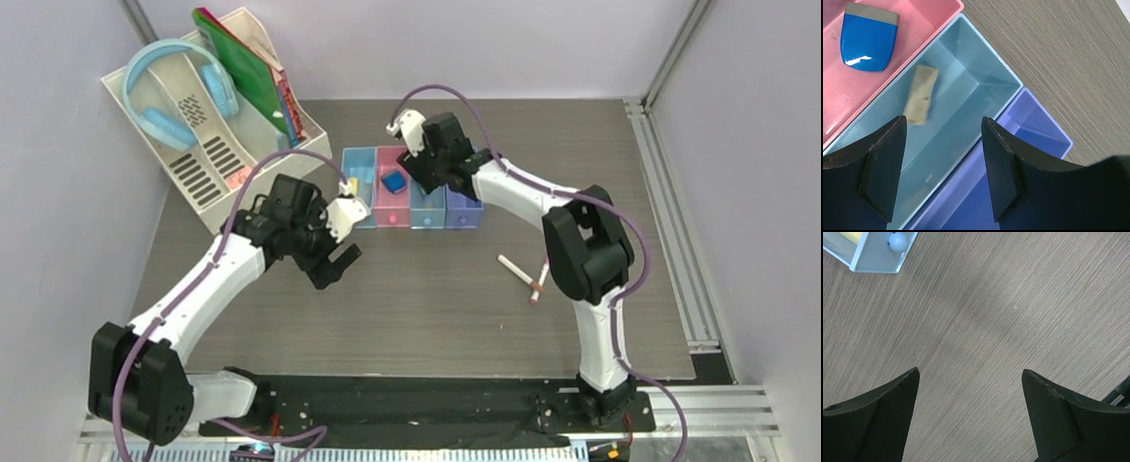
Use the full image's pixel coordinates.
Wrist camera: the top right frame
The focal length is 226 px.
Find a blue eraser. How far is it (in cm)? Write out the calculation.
Location: (870, 37)
Endpoints: (862, 70), (873, 7)
Apparent size = √((873 - 862)² + (70 - 7)²) = 64 px
Actual size ≈ 5.3 cm
Distance from the camera = focal length × actual size / apparent size = 226 × 5.3 / 64 = 18.7 cm
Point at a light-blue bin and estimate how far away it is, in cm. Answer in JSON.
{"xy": [963, 73], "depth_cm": 23.0}
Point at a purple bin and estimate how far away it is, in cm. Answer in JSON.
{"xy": [1032, 135], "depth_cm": 23.2}
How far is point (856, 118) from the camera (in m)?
0.138
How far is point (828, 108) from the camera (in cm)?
19.4
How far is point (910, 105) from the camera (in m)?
0.202
